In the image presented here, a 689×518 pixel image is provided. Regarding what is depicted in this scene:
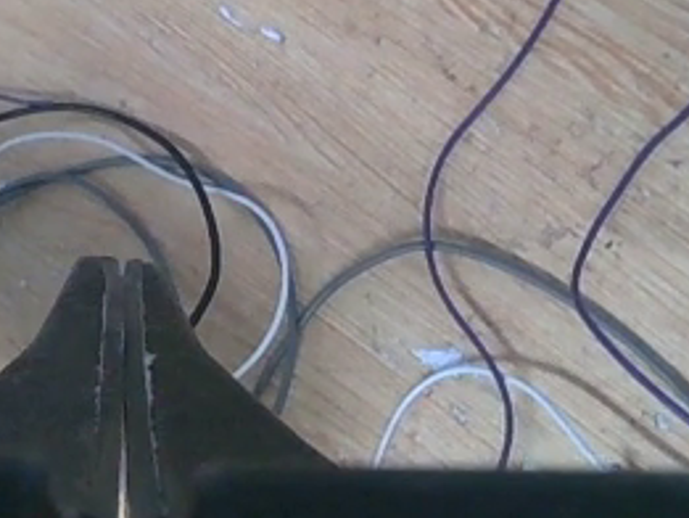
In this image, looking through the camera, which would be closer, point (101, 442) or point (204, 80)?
point (101, 442)

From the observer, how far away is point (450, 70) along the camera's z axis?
28.9cm

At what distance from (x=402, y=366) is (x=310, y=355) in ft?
0.090

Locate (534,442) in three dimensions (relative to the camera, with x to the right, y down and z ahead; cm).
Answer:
(4.8, 4.7, 28.7)

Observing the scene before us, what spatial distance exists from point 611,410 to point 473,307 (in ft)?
0.137

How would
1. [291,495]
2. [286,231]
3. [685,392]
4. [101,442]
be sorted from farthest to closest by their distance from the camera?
[286,231]
[685,392]
[101,442]
[291,495]

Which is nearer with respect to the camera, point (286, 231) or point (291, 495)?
point (291, 495)

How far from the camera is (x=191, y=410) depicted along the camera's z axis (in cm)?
9.1

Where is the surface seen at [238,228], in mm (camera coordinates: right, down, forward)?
(-32, -9, 313)

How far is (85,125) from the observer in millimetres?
331

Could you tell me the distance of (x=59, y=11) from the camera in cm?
33.2

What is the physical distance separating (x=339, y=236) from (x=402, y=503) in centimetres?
26.7

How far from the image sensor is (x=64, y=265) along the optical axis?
0.336 metres

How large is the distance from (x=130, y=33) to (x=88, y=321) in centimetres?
22.8

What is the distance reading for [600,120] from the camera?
27.7 cm

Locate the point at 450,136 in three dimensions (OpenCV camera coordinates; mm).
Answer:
(28, -34, 290)

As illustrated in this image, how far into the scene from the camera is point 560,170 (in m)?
0.281

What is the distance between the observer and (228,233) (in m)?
0.315

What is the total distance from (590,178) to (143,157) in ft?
0.437

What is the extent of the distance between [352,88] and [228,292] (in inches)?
2.82

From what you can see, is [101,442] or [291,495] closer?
[291,495]

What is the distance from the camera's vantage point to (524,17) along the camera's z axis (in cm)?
28.2

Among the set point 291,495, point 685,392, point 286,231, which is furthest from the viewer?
point 286,231
